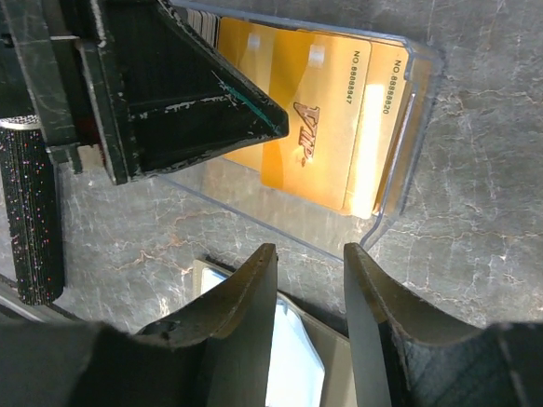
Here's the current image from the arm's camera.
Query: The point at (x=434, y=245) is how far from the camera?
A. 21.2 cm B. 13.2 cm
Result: A. 21.2 cm
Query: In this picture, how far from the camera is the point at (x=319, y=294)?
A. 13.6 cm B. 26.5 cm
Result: B. 26.5 cm
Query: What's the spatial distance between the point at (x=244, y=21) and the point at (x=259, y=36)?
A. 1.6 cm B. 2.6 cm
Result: A. 1.6 cm
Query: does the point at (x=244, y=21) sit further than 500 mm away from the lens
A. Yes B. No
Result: B. No
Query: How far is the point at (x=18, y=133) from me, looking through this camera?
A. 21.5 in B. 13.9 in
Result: B. 13.9 in
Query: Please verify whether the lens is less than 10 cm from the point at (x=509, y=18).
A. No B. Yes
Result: A. No
